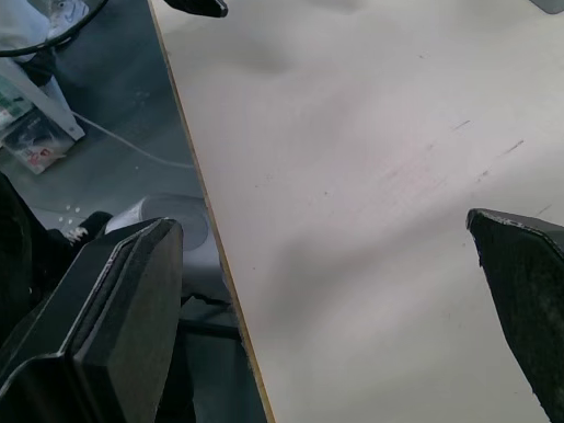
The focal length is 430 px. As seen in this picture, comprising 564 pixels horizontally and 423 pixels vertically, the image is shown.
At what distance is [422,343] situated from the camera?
137mm

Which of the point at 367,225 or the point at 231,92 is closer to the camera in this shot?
the point at 367,225

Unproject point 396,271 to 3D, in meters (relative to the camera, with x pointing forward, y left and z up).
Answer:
(0.155, -0.042, -0.022)

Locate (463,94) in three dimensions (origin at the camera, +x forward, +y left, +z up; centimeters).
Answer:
(18.7, -8.1, 5.2)

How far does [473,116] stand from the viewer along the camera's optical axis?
180 mm

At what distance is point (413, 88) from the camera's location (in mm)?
199

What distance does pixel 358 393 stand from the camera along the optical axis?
0.14 metres

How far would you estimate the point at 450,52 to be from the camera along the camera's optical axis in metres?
0.20

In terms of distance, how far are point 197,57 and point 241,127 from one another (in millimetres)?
78

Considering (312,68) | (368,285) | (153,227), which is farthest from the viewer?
(312,68)

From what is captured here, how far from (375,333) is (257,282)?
5.1cm

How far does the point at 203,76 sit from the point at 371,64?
0.333ft

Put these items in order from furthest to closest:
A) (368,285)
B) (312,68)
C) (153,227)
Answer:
1. (312,68)
2. (368,285)
3. (153,227)

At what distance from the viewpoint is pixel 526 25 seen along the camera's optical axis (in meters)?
0.20

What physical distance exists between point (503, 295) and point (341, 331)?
0.238ft

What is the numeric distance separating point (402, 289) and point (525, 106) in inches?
3.76

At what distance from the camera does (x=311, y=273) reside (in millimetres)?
165

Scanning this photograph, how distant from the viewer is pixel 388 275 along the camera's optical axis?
0.15 meters

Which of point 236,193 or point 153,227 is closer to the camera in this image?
point 153,227

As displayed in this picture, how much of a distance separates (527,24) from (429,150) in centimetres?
8.6

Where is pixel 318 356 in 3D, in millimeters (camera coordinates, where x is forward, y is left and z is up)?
(148, -13, -50)

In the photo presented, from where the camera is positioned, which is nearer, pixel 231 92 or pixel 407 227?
pixel 407 227

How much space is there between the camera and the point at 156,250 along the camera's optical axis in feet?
0.26
